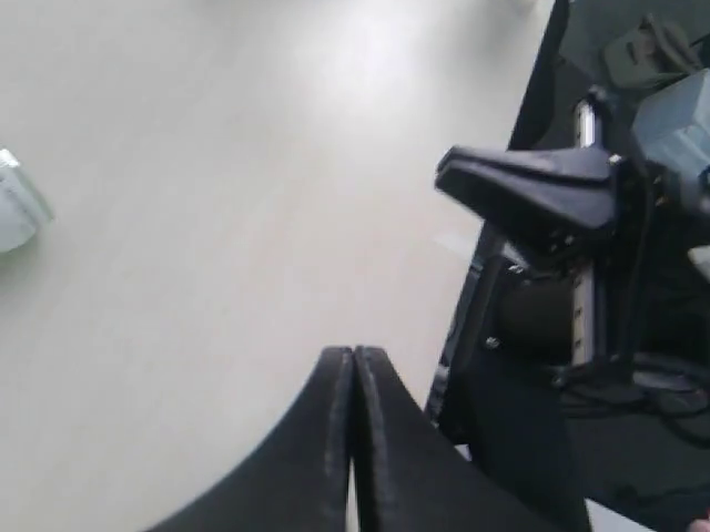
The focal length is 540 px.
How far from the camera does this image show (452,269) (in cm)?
47.3

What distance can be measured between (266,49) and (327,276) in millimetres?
193

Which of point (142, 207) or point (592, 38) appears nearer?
point (142, 207)

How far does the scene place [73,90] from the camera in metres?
0.381

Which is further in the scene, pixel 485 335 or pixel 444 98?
pixel 444 98

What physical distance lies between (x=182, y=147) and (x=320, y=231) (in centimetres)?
12.0

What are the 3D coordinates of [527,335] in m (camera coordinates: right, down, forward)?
(0.129, 0.070, 0.407)

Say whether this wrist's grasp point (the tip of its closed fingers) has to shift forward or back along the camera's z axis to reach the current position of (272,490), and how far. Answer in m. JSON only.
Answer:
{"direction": "back", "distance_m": 0.053}

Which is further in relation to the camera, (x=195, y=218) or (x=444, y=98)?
(x=444, y=98)

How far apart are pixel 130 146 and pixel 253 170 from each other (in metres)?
0.088

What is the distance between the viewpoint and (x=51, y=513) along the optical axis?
323 millimetres

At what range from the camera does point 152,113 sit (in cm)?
39.9

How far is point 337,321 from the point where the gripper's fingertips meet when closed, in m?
0.302

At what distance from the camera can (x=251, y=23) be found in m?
0.448

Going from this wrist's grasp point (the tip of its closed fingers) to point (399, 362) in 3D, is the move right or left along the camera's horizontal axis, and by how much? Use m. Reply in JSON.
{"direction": "right", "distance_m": 0.035}

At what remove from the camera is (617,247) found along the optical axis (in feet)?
0.794

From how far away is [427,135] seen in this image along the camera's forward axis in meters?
0.495

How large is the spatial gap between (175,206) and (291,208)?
8.5 centimetres

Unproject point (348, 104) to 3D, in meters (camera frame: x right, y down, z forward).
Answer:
(-0.004, -0.117, 0.468)

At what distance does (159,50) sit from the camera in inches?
16.24

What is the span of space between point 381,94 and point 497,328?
0.224 meters

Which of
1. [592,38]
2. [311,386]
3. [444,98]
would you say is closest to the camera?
[311,386]

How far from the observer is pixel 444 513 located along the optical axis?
0.062 metres

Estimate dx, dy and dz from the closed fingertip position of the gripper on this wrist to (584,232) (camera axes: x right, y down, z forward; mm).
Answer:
(96, -36, 113)

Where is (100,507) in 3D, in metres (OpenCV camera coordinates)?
(-0.153, 0.161, 0.333)

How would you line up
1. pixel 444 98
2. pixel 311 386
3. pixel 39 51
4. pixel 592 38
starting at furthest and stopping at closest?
1. pixel 592 38
2. pixel 444 98
3. pixel 39 51
4. pixel 311 386

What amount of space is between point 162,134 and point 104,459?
22.1cm
